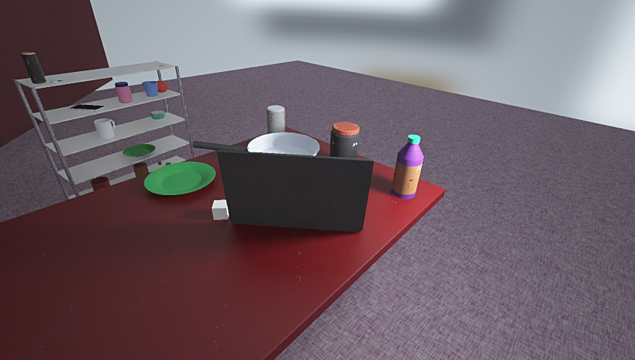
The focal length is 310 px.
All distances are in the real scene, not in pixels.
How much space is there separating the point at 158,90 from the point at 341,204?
178.1 centimetres

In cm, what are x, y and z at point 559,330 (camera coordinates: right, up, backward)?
(109.3, -67.8, -141.0)

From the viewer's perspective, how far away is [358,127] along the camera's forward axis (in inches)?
37.16

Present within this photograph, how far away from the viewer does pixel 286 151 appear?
1105 millimetres

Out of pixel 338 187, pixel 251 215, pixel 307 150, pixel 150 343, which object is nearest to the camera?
pixel 150 343

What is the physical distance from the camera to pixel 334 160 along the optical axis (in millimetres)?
625

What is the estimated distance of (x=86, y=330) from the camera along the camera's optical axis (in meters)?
0.507

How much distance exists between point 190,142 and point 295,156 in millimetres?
1771

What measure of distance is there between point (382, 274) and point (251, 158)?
1.250 meters

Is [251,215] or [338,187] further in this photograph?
[251,215]

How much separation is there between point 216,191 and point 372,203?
0.433 metres

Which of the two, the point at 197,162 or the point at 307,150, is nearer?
the point at 197,162

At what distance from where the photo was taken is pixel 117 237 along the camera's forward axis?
0.699 metres

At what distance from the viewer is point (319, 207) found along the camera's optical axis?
2.305 feet

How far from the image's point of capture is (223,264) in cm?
64.1

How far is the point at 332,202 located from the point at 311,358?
0.878 metres

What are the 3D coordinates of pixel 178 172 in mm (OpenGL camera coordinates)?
(-422, 24, -949)

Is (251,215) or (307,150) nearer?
(251,215)

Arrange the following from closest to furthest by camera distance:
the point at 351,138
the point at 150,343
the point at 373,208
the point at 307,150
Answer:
the point at 150,343 < the point at 373,208 < the point at 351,138 < the point at 307,150

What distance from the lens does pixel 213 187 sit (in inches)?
35.13

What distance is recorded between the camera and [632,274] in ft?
5.660

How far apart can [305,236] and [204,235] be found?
0.231 meters

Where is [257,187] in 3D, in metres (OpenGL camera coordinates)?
(-0.131, -0.015, -0.680)
